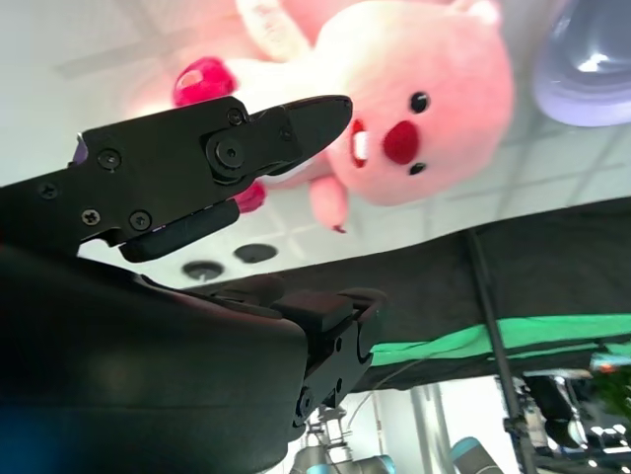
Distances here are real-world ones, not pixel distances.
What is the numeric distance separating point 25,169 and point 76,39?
0.476 ft

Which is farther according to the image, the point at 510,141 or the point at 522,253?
the point at 522,253

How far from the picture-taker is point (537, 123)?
0.35m

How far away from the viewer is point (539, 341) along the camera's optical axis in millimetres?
780

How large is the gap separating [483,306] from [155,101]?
2.106 ft

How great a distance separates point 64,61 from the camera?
0.23 meters

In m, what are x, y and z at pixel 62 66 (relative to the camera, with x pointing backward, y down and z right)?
(-0.235, -0.106, -0.156)

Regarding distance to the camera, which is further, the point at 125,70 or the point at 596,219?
the point at 596,219

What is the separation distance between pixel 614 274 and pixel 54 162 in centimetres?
85.2

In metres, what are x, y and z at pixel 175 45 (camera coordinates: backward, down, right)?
(-0.234, -0.117, -0.087)

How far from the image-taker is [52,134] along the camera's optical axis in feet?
0.93

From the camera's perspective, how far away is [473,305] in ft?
2.37

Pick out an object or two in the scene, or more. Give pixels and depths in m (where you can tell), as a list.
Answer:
- doll (394, 110)
- plate (587, 59): 0.272 m

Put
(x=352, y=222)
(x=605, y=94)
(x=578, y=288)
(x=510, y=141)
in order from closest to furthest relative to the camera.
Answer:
(x=605, y=94)
(x=510, y=141)
(x=352, y=222)
(x=578, y=288)

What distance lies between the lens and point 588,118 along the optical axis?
297 mm

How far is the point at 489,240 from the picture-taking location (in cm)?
74.3

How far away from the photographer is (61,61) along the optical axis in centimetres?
23.2

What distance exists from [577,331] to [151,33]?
2.774 feet
